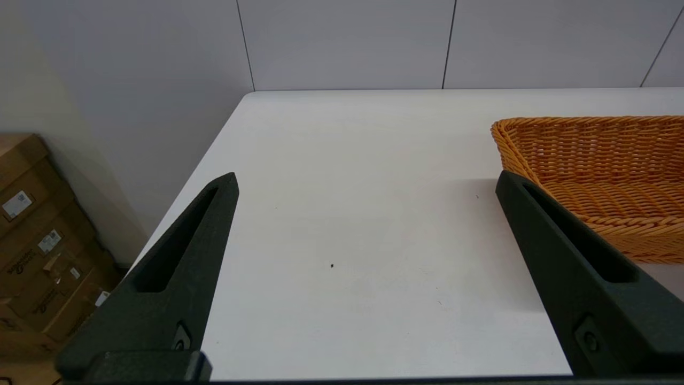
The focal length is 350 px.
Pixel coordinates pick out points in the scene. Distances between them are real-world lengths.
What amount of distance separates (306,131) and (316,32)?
21.4 cm

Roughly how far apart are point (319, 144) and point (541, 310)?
1.251 feet

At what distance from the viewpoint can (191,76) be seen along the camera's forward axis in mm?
719

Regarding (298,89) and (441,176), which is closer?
(441,176)

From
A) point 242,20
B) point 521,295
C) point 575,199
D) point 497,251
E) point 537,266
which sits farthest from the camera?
point 242,20

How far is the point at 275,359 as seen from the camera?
291mm

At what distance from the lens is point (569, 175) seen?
1.470ft

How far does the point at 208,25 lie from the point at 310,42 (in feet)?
0.648

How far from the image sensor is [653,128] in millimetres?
419

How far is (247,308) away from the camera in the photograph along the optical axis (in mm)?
329

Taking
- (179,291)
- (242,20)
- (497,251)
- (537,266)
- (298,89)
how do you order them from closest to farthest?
(179,291) → (537,266) → (497,251) → (242,20) → (298,89)

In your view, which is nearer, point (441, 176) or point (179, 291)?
point (179, 291)

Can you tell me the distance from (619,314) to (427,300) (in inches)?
10.88

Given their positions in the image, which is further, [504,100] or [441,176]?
[504,100]

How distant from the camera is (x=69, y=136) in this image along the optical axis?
0.870 m

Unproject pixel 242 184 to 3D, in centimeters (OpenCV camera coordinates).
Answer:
(-14.5, -1.8, 48.0)

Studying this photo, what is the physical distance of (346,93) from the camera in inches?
28.11

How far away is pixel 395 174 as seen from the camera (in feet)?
1.618

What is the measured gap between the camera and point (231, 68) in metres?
0.707

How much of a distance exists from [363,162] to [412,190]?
0.092 m

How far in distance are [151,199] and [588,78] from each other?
1093 millimetres

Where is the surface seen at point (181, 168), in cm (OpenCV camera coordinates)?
(-42.2, -7.3, 87.6)

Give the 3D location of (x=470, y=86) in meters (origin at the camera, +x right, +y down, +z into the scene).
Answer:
(0.258, -0.231, 0.717)
